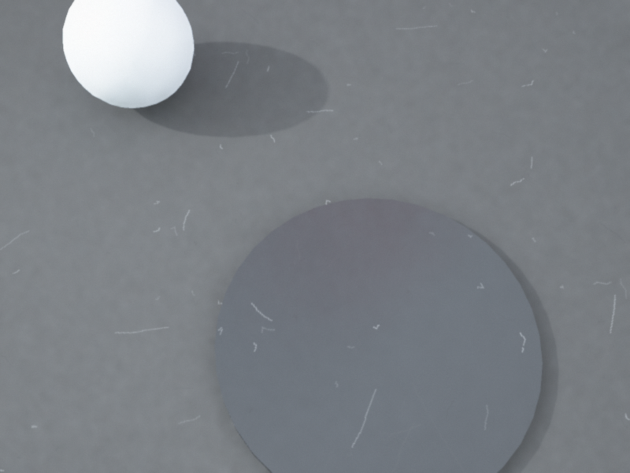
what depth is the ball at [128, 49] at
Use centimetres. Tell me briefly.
21.1 centimeters from the camera.
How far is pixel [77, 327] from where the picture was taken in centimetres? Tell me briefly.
Somewhere near 20.8 centimeters.
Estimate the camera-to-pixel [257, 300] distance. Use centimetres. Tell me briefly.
Approximately 20.9 centimeters.
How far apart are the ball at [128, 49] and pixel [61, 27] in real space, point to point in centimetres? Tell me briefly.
Just about 6.7 centimeters.
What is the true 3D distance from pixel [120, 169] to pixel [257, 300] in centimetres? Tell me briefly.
Just about 7.0 centimeters.
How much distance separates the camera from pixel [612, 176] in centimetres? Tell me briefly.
Its depth is about 23.9 centimeters.
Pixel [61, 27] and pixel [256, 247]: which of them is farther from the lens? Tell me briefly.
Looks like pixel [61, 27].
